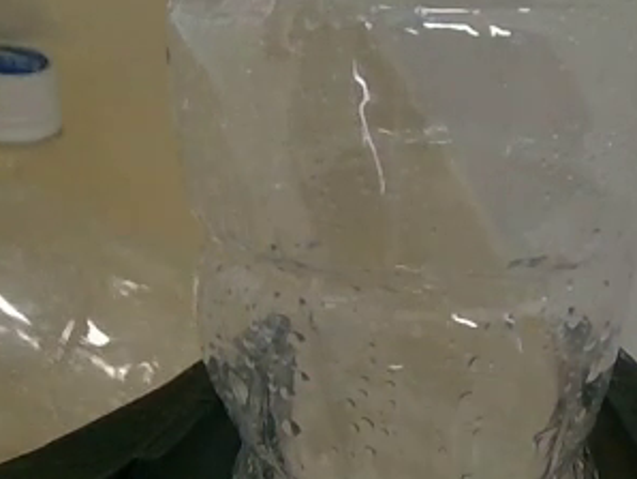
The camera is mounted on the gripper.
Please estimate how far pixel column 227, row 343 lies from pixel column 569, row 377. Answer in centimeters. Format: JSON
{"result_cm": 4.7}
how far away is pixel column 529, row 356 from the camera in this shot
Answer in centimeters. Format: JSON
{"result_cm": 10.9}
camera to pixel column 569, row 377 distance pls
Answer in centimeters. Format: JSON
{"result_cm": 11.1}
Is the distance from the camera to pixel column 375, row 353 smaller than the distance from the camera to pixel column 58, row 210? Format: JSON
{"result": true}
